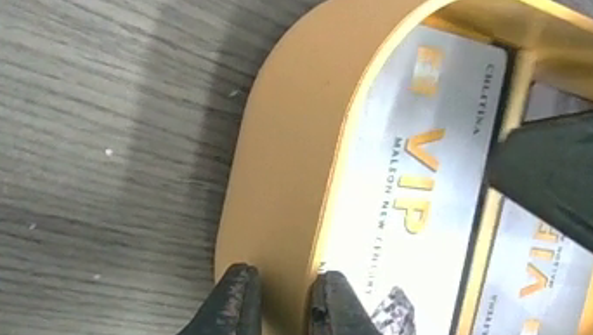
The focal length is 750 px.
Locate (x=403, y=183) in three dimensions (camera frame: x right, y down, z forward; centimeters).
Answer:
(2.6, 0.4, 18.0)

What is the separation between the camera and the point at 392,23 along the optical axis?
0.459 feet

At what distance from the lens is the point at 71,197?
148 millimetres

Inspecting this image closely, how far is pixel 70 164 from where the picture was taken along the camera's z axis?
147 millimetres

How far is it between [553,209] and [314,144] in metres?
0.049

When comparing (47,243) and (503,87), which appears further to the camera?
(503,87)

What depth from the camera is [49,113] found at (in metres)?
0.143

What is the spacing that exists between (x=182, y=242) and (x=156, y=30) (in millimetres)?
46

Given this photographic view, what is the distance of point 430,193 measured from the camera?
0.186 meters

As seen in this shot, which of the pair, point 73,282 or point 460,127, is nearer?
point 73,282

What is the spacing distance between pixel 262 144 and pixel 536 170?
0.178ft

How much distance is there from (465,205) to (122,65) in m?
0.096

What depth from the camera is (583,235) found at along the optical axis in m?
0.144

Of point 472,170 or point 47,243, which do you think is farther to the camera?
point 472,170

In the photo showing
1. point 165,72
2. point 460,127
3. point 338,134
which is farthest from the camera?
point 460,127

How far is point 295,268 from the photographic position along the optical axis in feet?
0.450

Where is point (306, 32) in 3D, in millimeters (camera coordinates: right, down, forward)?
(2, -28, 160)

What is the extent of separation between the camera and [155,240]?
0.161 meters

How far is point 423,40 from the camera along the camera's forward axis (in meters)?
0.173

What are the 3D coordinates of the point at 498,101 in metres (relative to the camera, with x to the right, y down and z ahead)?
(0.052, -0.017, 0.193)

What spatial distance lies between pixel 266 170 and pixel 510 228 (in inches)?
3.55

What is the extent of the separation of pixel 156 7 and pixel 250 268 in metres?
0.057

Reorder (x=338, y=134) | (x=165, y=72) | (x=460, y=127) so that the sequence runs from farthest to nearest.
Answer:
(x=460, y=127) > (x=165, y=72) > (x=338, y=134)
